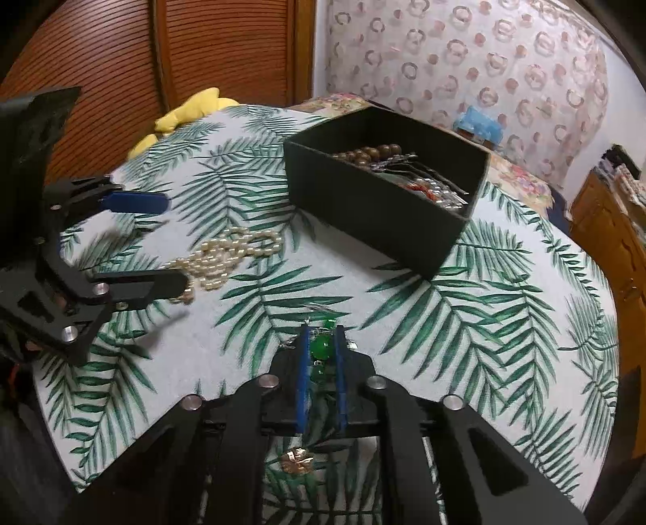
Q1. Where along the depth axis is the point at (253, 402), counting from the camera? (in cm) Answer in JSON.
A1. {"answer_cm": 6.8}

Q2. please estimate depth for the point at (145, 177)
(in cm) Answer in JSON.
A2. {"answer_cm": 23.6}

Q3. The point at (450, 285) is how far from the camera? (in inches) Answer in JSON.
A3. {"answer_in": 6.0}

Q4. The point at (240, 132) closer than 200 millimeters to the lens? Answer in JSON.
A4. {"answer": false}

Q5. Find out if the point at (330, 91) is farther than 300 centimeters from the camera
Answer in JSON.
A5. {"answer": false}

